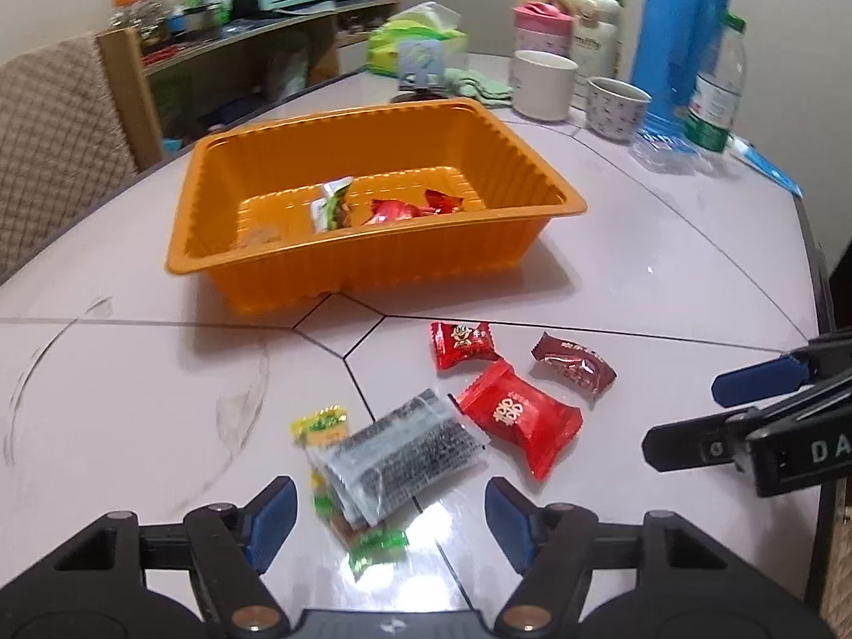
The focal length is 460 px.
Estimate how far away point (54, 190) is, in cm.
77.5
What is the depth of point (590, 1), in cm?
42.7
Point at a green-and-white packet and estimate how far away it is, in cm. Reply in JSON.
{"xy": [333, 206], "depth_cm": 33.6}
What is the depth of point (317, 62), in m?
1.110
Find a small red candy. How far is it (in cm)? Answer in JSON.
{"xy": [462, 344], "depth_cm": 27.1}
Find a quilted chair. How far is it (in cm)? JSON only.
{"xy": [26, 147], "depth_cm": 66.6}
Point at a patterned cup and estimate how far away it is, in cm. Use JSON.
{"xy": [615, 107], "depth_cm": 45.4}
